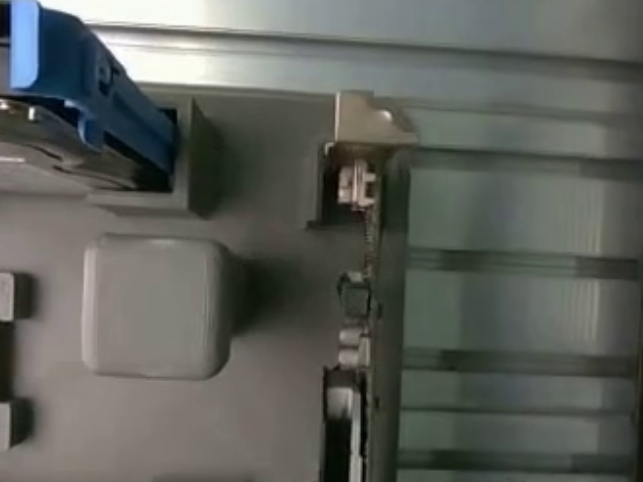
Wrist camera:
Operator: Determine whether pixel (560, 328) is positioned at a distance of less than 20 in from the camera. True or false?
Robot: True
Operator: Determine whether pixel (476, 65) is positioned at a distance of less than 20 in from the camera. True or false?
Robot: True
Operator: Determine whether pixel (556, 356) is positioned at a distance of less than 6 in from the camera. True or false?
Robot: False
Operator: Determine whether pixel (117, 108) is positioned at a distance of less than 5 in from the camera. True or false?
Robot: False
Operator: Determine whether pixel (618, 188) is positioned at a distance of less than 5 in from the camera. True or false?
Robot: False
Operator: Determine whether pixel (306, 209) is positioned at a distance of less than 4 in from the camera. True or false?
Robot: False
